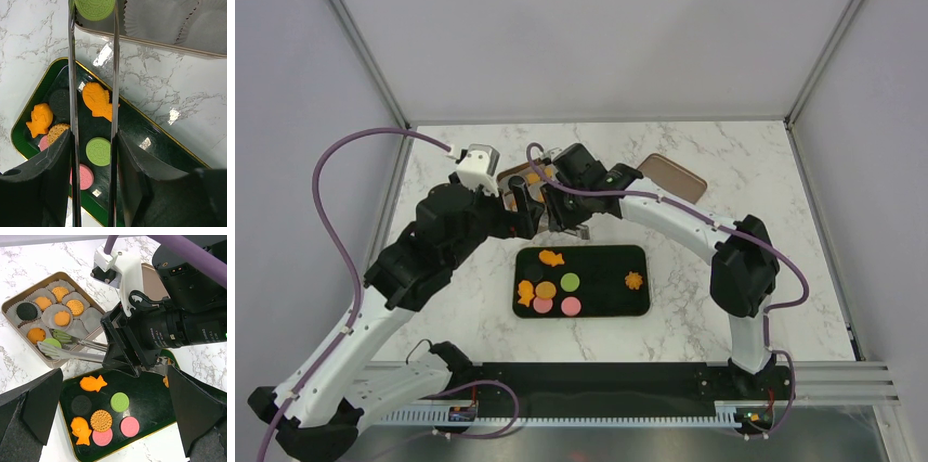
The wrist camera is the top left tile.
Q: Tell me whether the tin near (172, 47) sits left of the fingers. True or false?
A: false
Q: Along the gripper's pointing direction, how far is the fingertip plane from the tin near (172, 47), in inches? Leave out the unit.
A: 3.6
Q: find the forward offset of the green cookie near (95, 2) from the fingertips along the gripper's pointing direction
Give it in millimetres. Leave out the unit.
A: 86
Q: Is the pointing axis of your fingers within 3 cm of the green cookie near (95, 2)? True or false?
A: false
